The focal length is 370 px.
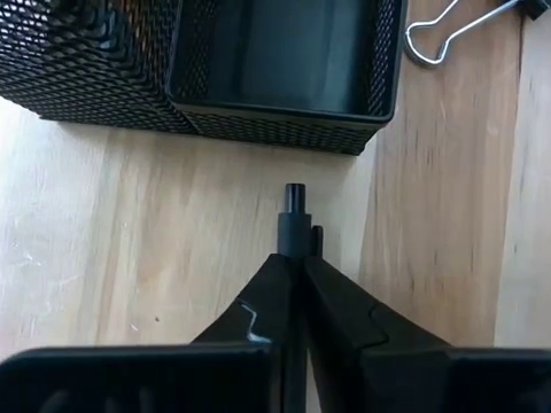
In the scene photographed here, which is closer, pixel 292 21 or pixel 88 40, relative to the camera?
pixel 88 40

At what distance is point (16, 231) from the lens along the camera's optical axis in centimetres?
11.6

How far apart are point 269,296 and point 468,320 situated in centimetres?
7.3

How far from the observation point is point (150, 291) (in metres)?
0.114

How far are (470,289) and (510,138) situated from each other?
1.94 inches

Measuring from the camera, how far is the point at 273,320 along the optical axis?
0.066m

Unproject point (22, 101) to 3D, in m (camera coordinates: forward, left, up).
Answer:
(0.103, 0.071, 0.030)

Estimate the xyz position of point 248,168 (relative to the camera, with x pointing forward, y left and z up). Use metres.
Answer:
(0.117, 0.009, 0.012)

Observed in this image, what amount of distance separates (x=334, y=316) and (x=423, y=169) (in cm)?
6.7

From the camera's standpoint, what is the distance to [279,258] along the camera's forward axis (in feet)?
0.330

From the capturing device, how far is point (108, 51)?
70mm

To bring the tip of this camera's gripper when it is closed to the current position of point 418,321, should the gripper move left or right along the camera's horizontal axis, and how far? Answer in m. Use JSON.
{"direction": "right", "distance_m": 0.035}

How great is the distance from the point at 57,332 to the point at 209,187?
0.213 feet

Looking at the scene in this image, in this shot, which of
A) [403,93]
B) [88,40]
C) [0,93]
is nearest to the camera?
[88,40]

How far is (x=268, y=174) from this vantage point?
0.117 m

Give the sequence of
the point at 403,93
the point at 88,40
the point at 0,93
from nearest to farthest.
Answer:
the point at 88,40 < the point at 0,93 < the point at 403,93

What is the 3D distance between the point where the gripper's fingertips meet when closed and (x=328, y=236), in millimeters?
14

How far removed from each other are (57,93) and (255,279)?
6.9cm

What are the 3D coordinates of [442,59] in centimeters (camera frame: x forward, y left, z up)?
(11.9, -5.3, 4.7)

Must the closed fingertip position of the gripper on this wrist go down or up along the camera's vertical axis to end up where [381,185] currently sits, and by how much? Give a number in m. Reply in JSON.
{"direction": "up", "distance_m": 0.027}

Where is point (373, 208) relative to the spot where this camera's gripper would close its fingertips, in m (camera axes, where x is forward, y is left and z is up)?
(0.006, -0.022, 0.019)

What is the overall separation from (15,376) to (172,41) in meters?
0.079

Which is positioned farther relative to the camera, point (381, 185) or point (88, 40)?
point (381, 185)

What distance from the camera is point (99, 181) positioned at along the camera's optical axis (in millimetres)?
117

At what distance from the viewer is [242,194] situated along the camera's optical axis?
11.6 cm

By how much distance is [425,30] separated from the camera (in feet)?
0.391
